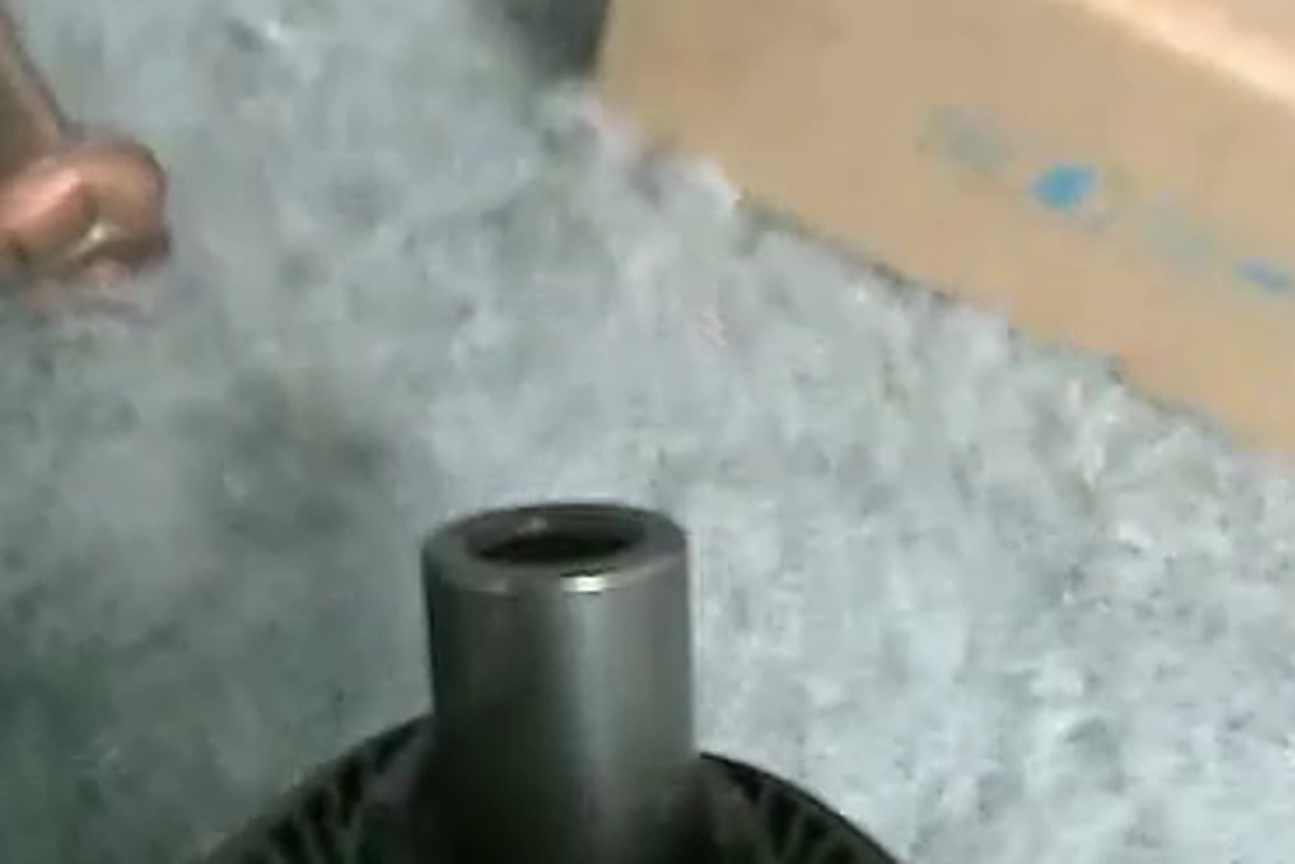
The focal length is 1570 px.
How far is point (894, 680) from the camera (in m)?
0.161
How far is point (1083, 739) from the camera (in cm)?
16.2
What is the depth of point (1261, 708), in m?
0.168
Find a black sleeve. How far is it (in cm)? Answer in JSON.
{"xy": [554, 638], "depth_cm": 10.8}
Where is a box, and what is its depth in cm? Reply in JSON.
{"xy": [1177, 204], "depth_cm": 14.6}
